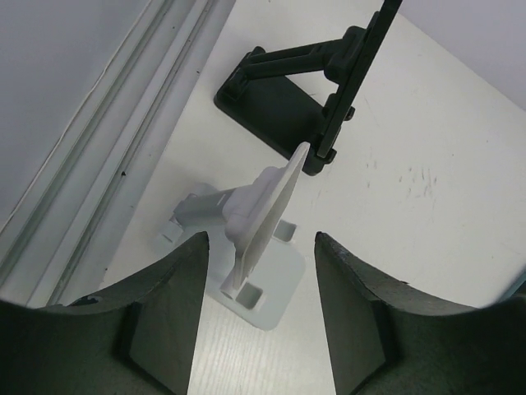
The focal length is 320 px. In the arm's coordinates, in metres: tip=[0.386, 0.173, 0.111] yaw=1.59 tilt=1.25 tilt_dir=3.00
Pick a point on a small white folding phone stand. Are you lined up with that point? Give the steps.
Small white folding phone stand: at (256, 287)
Spot straight below the gripper: (201, 266)
Offset right in the image ≈ 0.044 m
Offset up in the image ≈ -0.014 m
Image right, in the arm's axes = (cos(yaw), sin(yaw)) = (cos(1.59), sin(1.59)) = (-0.019, 1.000)
Image up, in the arm's axes = (-sin(yaw), cos(yaw)) = (-1.000, -0.019)
Move = offset right × image right + offset up × image up = 0.044 × (-0.019, 1.000) + (-0.014) × (-1.000, -0.019) = (0.013, 0.044) m
New position = tip + move = (0.386, 0.173) + (0.013, 0.044) = (0.399, 0.217) m
Distance to move = √(0.013² + 0.044²) = 0.046 m
Lined up (within 0.02 m)? 0.046 ≥ 0.02, so no
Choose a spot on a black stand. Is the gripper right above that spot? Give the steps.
Black stand: at (256, 96)
Spot straight below the gripper: (201, 266)
Offset right in the image ≈ 0.036 m
Offset up in the image ≈ 0.148 m
Image right, in the arm's axes = (cos(yaw), sin(yaw)) = (cos(1.59), sin(1.59)) = (-0.019, 1.000)
Image up, in the arm's axes = (-sin(yaw), cos(yaw)) = (-1.000, -0.019)
Move = offset right × image right + offset up × image up = 0.036 × (-0.019, 1.000) + 0.148 × (-1.000, -0.019) = (-0.149, 0.033) m
New position = tip + move = (0.386, 0.173) + (-0.149, 0.033) = (0.237, 0.206) m
Distance to move = √((-0.149)² + 0.033²) = 0.153 m
Lined up (within 0.02 m)? 0.153 ≥ 0.02, so no
